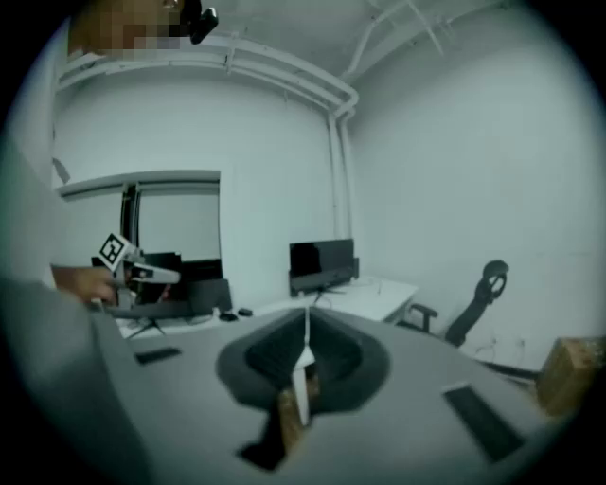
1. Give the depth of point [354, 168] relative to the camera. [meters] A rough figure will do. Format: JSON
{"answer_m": 1.7}
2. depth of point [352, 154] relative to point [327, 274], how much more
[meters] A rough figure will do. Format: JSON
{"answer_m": 0.6}
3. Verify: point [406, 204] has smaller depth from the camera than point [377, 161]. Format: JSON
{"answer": true}
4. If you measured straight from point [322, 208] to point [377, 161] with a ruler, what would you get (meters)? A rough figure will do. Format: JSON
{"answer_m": 0.9}
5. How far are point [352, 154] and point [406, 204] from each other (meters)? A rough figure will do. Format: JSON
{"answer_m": 1.0}
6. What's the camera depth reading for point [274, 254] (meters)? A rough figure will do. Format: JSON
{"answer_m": 1.1}
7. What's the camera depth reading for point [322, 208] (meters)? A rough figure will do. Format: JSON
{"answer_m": 1.4}
